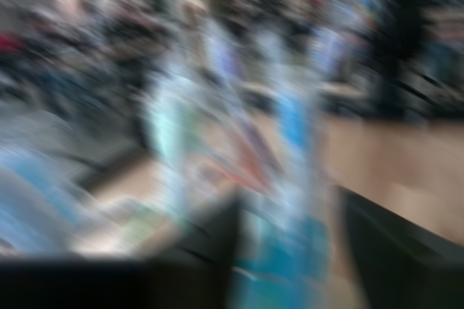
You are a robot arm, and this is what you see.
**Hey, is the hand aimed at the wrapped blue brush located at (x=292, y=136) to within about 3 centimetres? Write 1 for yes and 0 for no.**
1

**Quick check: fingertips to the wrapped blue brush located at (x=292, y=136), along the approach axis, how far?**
roughly 3.7 centimetres

